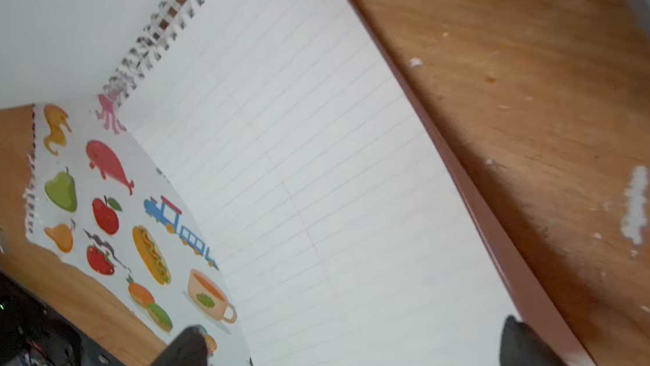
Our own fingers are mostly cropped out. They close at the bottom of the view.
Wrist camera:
<question>Would the lined page at [321, 177] remain out ahead of the end effector after it moves 20 cm forward? Write 1 for yes and 0 for no.</question>
<answer>0</answer>
